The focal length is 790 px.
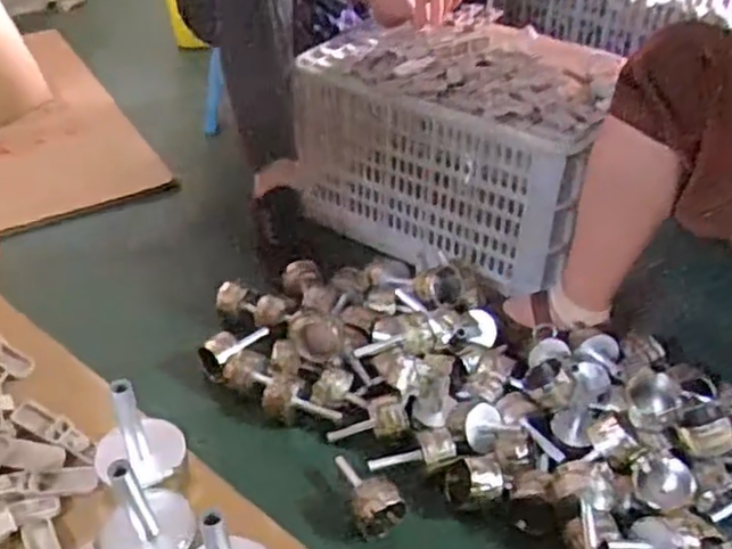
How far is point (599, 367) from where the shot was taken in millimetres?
1121

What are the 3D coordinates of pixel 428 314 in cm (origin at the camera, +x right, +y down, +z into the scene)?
(8.6, 5.7, 111.2)

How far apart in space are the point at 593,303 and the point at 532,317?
0.299 ft

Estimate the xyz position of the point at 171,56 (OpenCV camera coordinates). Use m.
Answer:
(-0.565, -0.629, 2.306)

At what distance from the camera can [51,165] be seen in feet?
5.16

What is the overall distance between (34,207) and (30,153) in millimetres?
260

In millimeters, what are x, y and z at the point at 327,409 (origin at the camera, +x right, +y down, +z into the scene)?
(-52, 182, 1055)

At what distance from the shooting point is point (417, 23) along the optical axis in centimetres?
138.1

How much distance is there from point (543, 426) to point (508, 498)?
0.15 meters

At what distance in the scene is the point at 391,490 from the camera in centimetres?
92.9

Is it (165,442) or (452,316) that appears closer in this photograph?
(165,442)

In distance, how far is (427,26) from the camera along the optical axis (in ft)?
4.48

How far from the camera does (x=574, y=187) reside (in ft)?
3.83

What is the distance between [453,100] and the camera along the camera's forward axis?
1244 millimetres

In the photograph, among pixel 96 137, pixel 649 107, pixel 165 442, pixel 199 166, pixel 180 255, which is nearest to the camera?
pixel 165 442

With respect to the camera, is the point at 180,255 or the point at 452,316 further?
the point at 180,255

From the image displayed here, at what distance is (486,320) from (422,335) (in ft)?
0.39

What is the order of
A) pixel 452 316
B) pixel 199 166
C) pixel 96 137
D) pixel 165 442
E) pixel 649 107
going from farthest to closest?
pixel 199 166 → pixel 96 137 → pixel 452 316 → pixel 649 107 → pixel 165 442

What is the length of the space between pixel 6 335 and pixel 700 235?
901 mm

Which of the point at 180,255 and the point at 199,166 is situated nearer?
the point at 180,255

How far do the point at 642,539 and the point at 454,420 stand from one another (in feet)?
0.85

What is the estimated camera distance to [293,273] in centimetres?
127.5

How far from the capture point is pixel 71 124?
1720mm
